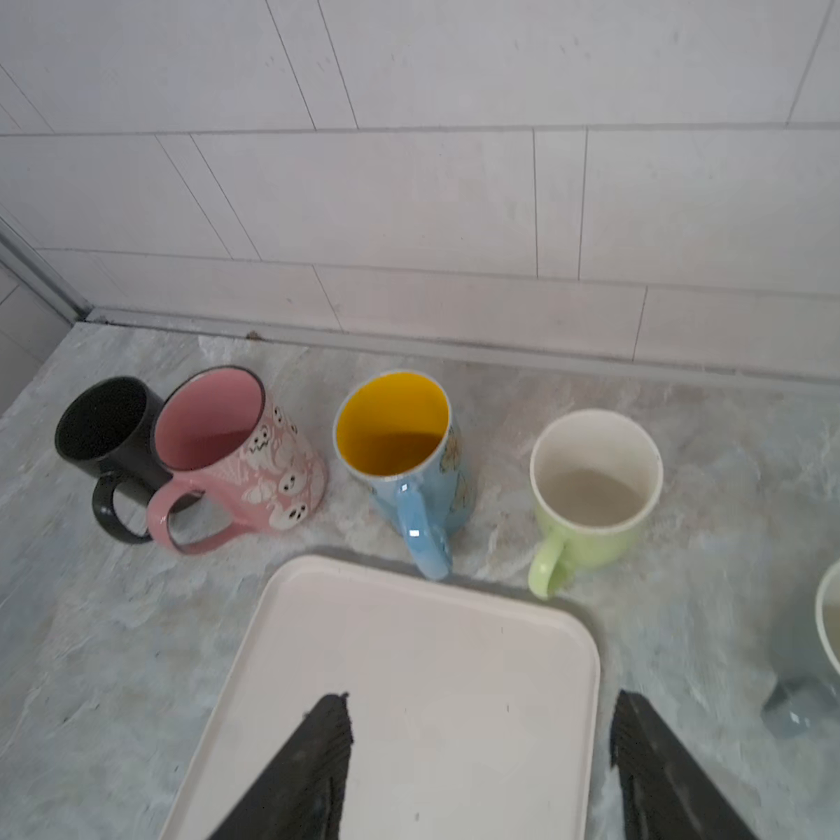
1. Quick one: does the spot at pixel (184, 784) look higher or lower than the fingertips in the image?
Lower
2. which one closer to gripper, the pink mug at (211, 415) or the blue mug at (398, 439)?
The blue mug
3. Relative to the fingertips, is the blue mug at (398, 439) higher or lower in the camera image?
Higher
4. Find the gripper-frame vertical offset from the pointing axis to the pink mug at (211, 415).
2.2 inches down
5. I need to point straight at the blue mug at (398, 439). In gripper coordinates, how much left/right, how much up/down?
2.4 inches left, then 2.8 inches down
